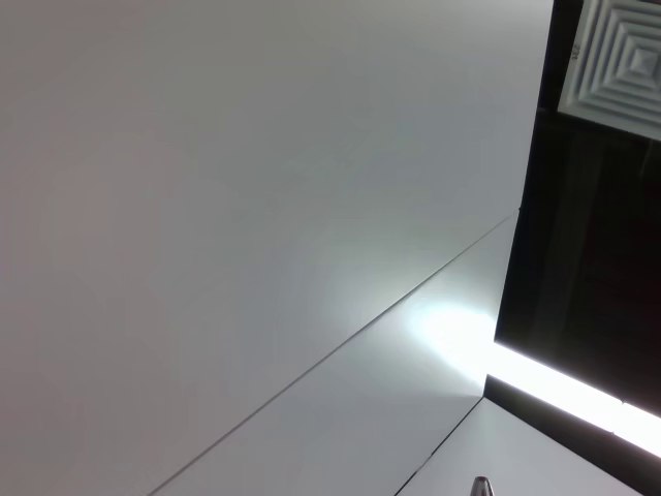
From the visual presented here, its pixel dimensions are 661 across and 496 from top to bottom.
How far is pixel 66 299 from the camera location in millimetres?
416

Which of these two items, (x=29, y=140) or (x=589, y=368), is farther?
(x=589, y=368)

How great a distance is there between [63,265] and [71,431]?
0.434 feet

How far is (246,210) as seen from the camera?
51.9cm

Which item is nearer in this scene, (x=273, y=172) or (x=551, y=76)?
(x=273, y=172)

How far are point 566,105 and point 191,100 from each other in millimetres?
2265

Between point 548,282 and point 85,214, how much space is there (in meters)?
2.547

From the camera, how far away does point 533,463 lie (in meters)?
1.074

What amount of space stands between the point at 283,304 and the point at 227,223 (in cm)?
12.8

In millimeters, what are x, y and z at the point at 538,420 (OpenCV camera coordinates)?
(913, 721, 2696)

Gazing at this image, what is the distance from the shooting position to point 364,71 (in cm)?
57.5

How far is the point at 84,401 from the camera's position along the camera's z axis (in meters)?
0.457

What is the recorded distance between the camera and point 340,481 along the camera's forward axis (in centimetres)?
84.1

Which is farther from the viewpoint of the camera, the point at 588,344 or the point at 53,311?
the point at 588,344

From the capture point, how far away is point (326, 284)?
25.64 inches

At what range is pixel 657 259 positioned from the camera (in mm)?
2390

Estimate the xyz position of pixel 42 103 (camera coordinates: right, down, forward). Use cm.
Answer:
(-15.9, -8.3, 36.1)

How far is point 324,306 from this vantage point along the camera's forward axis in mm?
665

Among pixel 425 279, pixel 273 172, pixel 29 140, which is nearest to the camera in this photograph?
pixel 29 140

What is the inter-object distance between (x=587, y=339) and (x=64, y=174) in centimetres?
265.8

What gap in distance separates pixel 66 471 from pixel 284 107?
12.72 inches

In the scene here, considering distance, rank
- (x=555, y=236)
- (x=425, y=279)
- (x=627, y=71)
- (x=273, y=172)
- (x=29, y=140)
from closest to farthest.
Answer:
1. (x=29, y=140)
2. (x=273, y=172)
3. (x=425, y=279)
4. (x=627, y=71)
5. (x=555, y=236)

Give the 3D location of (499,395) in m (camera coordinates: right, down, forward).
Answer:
(0.770, 0.635, 2.775)
